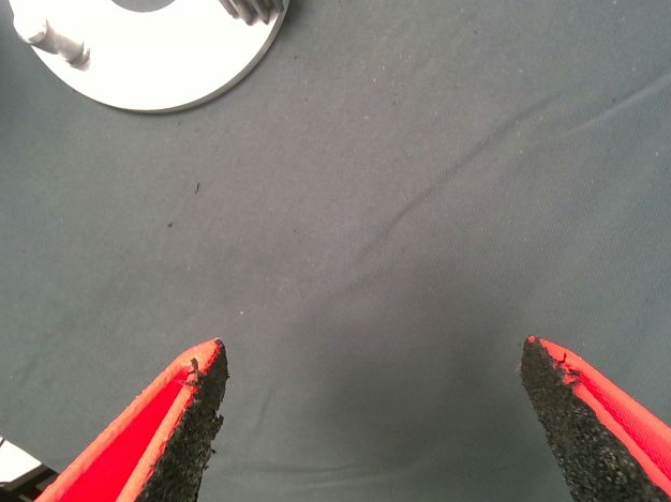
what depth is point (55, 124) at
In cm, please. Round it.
Roughly 20 centimeters from the viewpoint.
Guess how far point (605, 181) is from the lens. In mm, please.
Roughly 185 millimeters from the viewpoint.
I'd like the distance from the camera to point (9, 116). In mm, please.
203 millimeters or so.
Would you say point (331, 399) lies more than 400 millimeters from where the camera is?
Nope.
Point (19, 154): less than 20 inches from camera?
Yep.
